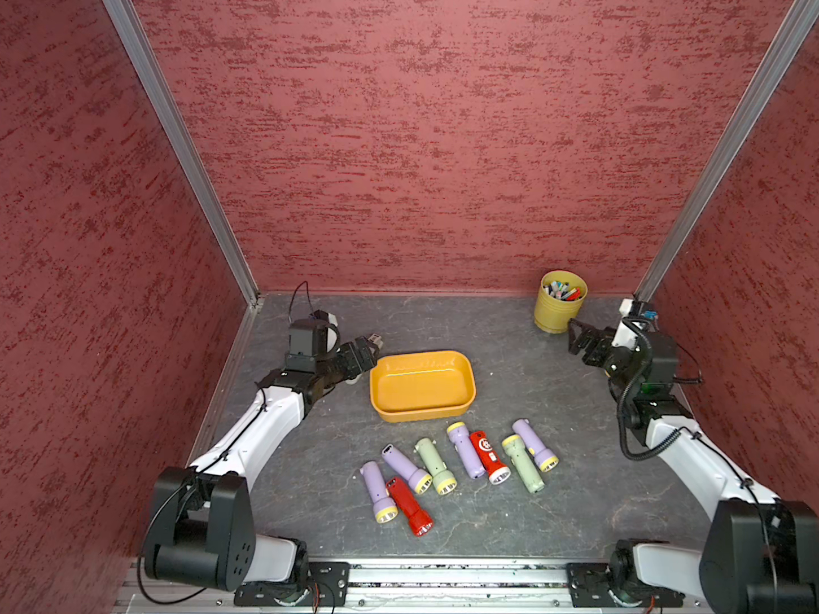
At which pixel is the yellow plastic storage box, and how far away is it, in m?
(417, 385), 1.034 m
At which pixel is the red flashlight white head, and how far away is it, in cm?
(498, 473), 84.7 cm
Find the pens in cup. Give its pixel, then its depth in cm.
(563, 290), 110.0 cm
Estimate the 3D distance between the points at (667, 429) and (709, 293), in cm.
57.2
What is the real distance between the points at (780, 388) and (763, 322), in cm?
13.4
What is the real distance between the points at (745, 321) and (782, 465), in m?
0.29
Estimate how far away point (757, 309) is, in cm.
84.2
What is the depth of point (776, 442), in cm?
79.4
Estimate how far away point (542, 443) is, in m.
0.91
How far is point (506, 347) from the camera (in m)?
1.11
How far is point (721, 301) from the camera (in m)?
0.94
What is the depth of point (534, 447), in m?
0.90
